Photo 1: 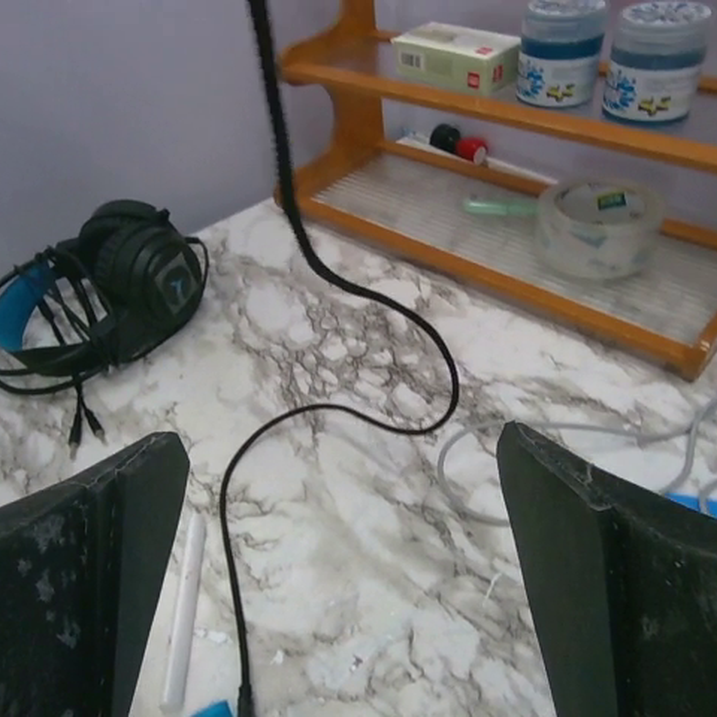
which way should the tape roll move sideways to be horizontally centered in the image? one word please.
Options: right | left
left
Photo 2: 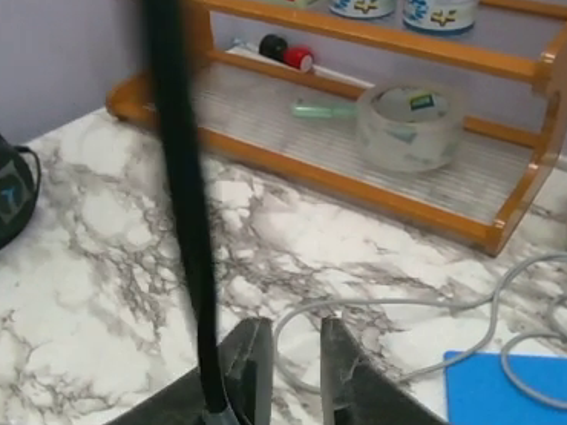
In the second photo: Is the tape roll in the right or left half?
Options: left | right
right
